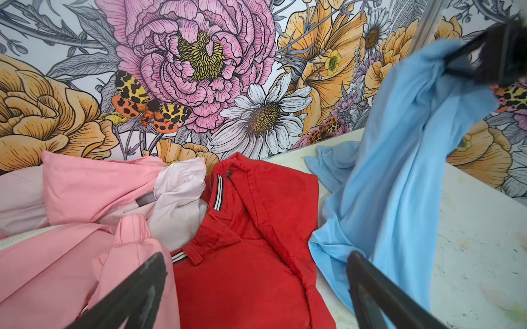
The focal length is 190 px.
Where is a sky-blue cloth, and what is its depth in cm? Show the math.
Position in the image: (398, 185)
Edges: (343, 302), (430, 45)
Apparent size = √((430 - 343)² + (302 - 45)²) = 271 px
Actual size ≈ 42.6 cm
Depth = focal length × actual size / apparent size = 190 × 42.6 / 271 = 29.9 cm
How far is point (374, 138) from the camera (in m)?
0.324
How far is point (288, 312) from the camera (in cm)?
24.6
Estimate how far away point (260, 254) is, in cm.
28.6
